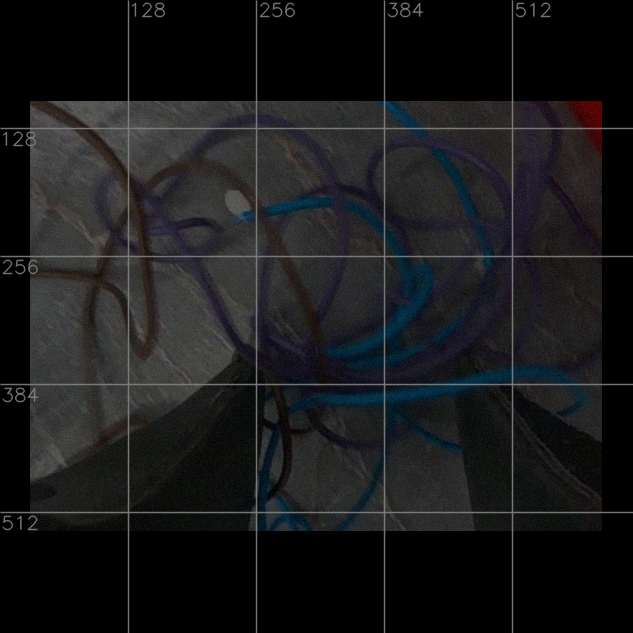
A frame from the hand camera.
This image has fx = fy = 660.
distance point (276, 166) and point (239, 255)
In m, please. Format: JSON {"estimate_m": 0.022}
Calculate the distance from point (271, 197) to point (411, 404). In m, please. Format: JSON {"estimate_m": 0.058}
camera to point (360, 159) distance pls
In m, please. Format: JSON {"estimate_m": 0.143}
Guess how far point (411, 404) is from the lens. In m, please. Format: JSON {"estimate_m": 0.156}
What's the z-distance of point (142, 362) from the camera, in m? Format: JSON {"estimate_m": 0.165}
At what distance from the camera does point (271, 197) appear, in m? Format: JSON {"estimate_m": 0.148}
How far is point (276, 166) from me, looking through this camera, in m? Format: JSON {"estimate_m": 0.146}
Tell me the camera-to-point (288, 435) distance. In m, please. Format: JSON {"estimate_m": 0.163}
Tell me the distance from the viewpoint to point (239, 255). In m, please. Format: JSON {"estimate_m": 0.153}
